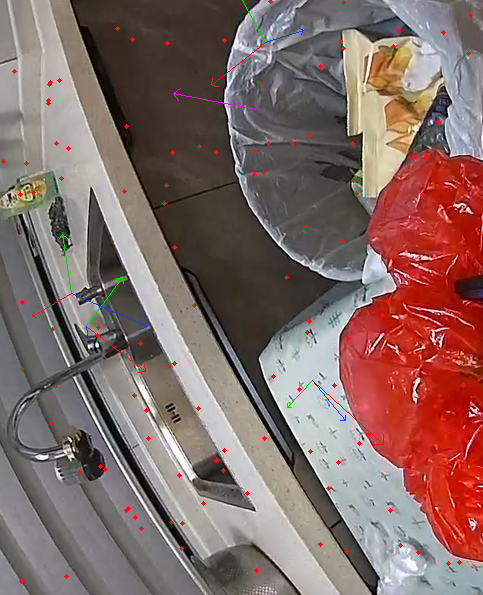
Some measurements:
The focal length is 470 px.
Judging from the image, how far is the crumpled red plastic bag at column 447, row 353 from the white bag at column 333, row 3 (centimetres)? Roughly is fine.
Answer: 36
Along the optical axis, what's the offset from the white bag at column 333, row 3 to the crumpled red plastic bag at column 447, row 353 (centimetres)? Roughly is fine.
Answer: -24
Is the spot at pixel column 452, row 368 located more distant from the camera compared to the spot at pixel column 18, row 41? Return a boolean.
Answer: False
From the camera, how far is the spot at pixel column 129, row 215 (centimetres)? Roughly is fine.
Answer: 63
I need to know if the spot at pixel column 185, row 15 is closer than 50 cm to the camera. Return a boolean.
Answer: False
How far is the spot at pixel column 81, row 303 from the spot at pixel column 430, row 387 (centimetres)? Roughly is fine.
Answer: 103
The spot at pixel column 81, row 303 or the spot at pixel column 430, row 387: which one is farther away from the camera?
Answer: spot at pixel column 81, row 303
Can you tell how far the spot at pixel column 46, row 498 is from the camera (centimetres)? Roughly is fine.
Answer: 100
